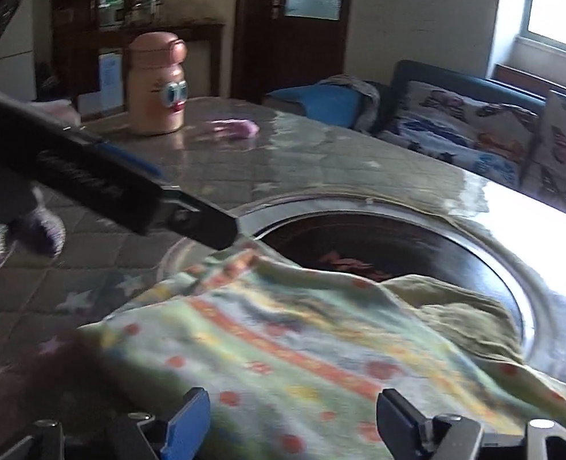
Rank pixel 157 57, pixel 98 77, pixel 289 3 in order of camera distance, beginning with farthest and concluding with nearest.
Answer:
pixel 98 77
pixel 289 3
pixel 157 57

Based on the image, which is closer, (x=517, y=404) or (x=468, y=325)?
(x=517, y=404)

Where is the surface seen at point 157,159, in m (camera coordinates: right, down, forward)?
(-0.158, -0.093, 0.523)

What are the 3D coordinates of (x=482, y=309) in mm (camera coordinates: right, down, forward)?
(141, 53, 274)

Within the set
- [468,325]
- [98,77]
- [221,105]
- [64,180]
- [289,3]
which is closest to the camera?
[64,180]

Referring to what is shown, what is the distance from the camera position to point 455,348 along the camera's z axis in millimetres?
232

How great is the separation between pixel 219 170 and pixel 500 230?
327 millimetres

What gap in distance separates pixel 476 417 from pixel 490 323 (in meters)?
0.09

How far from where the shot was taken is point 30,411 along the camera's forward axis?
7.40 inches

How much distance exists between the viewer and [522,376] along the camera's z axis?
8.25 inches

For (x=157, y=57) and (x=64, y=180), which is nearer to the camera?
(x=64, y=180)

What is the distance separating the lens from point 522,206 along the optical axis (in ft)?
1.64

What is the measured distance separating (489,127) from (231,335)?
1731 millimetres

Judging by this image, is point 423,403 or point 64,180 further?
point 423,403

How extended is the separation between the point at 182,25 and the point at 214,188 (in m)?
2.66

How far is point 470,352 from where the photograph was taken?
0.23 meters

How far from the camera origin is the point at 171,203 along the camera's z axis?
0.601 feet

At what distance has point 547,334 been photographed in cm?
27.4

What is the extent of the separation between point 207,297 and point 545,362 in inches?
9.24

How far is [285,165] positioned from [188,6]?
2.84 m

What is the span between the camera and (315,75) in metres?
2.63

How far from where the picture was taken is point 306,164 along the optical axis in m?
0.53

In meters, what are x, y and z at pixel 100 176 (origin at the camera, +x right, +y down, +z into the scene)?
(-0.072, -0.023, 0.157)
